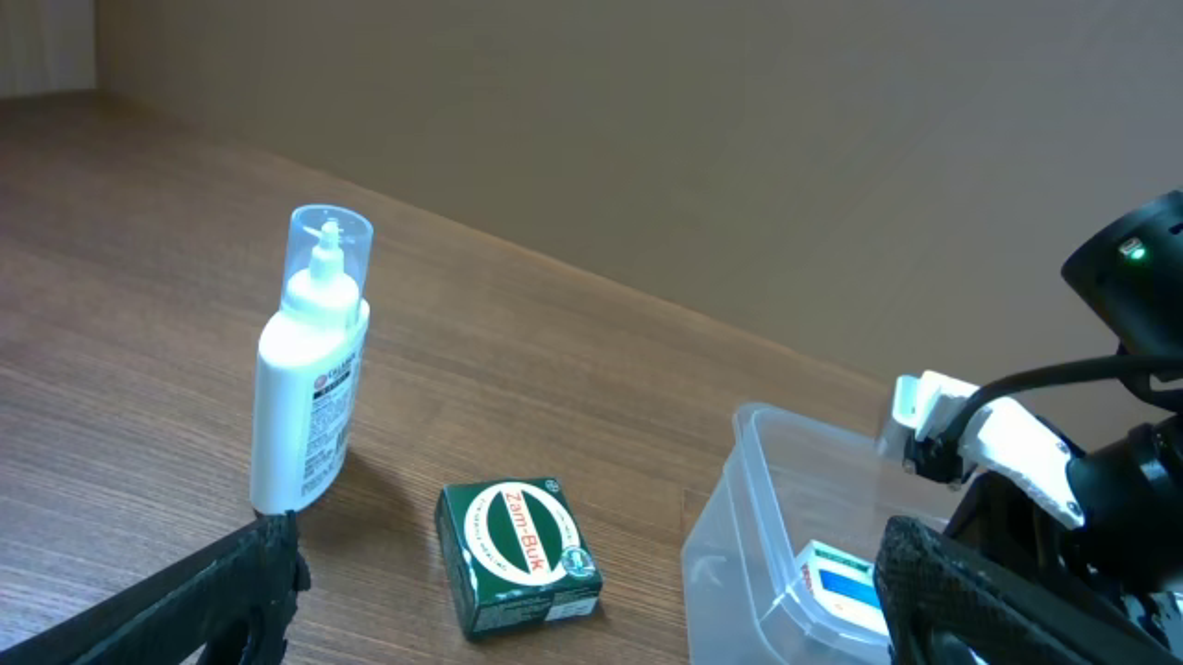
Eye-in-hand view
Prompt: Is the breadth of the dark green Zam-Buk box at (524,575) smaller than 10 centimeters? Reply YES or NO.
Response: YES

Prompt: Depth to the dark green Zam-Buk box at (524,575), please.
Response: roughly 25.9 centimeters

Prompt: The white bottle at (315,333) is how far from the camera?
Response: roughly 23.0 centimeters

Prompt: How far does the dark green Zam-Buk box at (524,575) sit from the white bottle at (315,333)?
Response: roughly 13.3 centimeters

